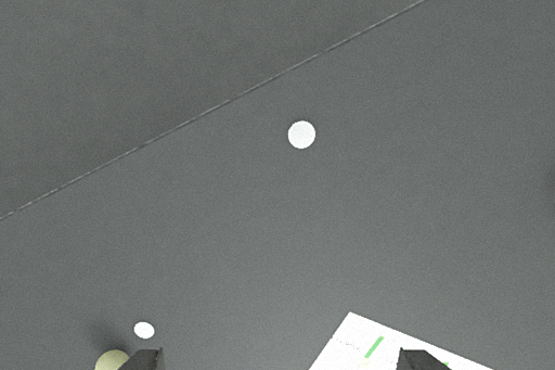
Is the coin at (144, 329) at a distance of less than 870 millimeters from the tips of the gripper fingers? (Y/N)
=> Y.
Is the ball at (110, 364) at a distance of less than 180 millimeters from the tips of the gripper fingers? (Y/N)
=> N.
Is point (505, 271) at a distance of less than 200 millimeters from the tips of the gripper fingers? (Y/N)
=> N.
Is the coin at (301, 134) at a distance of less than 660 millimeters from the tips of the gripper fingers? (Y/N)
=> Y.
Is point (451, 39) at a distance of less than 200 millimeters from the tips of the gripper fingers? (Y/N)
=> N.
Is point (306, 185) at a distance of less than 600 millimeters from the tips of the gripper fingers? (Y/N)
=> Y.
